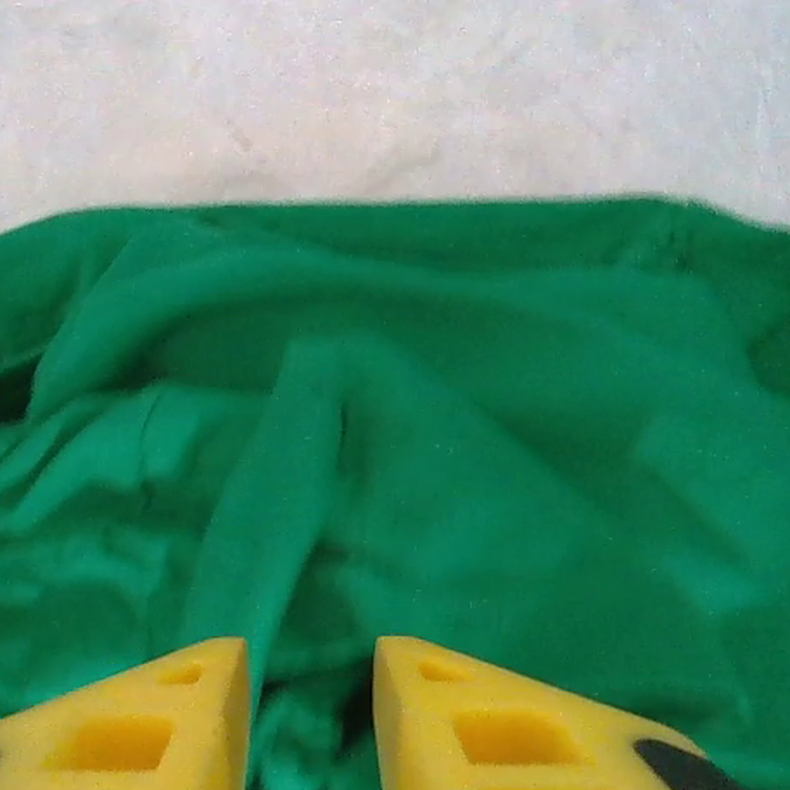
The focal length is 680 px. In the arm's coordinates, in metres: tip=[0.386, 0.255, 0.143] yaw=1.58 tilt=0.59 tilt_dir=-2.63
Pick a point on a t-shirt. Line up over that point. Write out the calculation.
T-shirt: pixel (446, 433)
Where the gripper would land: (382, 600)
Error right in the picture: about 0.014 m
Error up in the picture: about 0.034 m
Picture right, in the arm's axes = (cos(yaw), sin(yaw)) = (cos(1.58), sin(1.58)) = (-0.009, 1.000)
Picture up, in the arm's axes = (-sin(yaw), cos(yaw)) = (-1.000, -0.009)
Move = error right * picture right + error up * picture up = 0.014 * (-0.009, 1.000) + 0.034 * (-1.000, -0.009) = (-0.034, 0.014) m
Goal = tip + move = (0.386, 0.255) + (-0.034, 0.014) = (0.352, 0.269) m
Length of the move = sqrt((-0.034)^2 + 0.014^2) = 0.037 m
Lined up before moving (within 0.02 m)? 0.037 >= 0.02, so no
